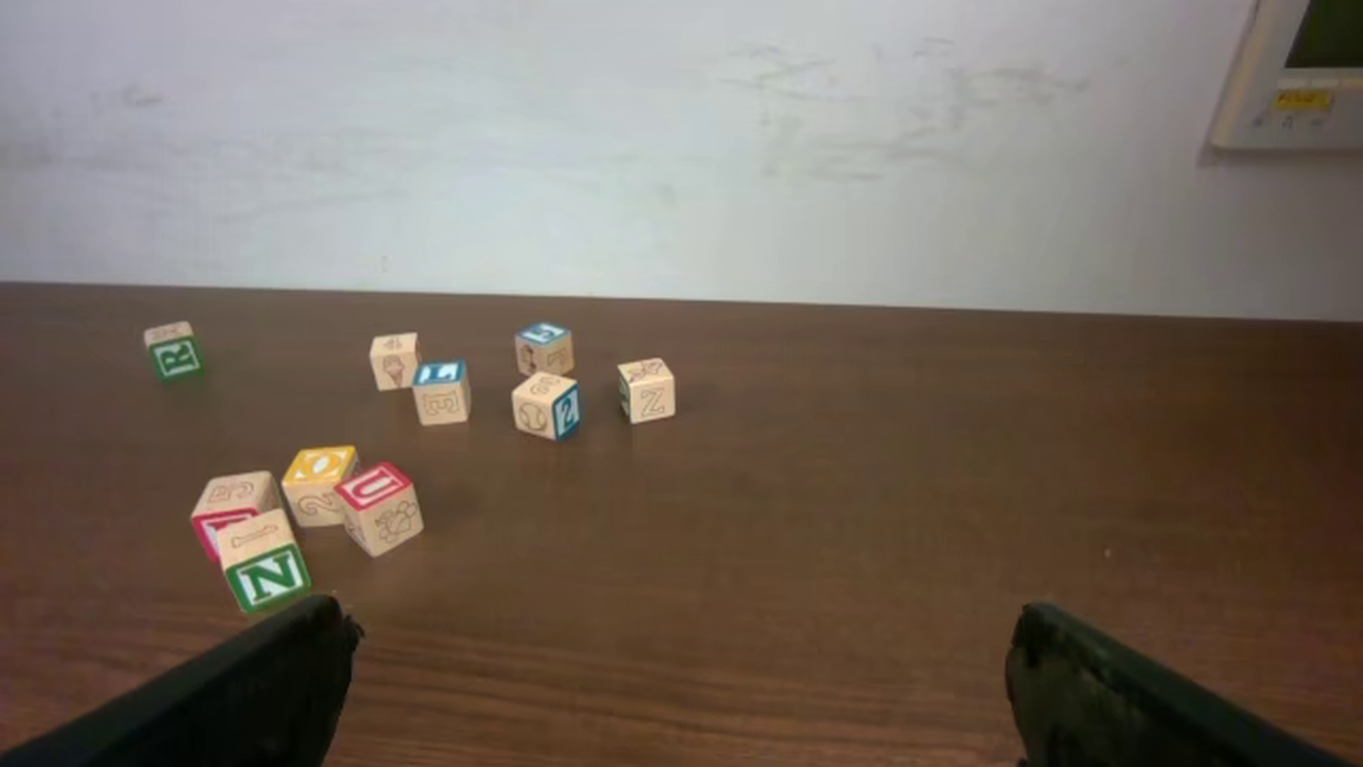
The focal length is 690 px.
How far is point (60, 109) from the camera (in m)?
0.603
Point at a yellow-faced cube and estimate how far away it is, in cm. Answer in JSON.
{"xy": [324, 465], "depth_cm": 36.6}
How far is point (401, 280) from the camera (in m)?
0.654
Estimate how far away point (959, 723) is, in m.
0.264
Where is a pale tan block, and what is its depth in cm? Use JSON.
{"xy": [646, 376], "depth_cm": 44.7}
